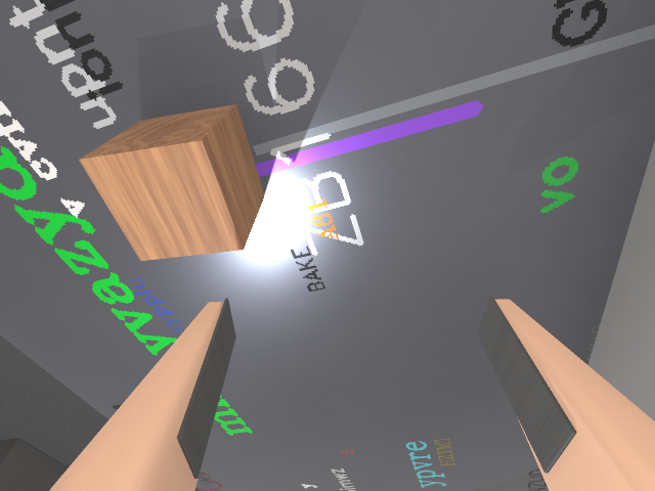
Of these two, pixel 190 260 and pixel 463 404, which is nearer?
pixel 190 260

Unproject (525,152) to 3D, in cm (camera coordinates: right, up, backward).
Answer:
(7.0, 3.3, -12.4)

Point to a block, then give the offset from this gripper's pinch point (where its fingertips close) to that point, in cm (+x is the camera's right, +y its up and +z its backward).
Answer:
(180, 183), offset (-5.0, 3.9, 0.6)

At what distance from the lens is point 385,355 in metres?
0.195

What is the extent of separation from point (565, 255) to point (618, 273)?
0.085 ft

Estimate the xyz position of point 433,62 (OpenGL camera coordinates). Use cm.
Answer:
(3.3, 5.7, -10.8)

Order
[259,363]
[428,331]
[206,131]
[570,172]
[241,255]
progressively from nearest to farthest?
1. [206,131]
2. [570,172]
3. [241,255]
4. [428,331]
5. [259,363]

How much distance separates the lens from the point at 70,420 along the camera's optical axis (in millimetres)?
2023

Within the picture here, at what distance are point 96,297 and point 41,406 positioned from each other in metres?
2.458

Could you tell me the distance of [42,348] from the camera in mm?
205

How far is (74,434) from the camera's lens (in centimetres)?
212.2

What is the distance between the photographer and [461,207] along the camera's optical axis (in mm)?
138

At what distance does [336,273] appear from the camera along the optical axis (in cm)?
16.1

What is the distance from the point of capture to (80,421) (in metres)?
2.025

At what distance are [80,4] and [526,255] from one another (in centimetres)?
18.2

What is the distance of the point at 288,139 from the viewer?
125 mm

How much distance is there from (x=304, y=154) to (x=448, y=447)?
24.2 centimetres

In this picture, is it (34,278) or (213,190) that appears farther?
(34,278)
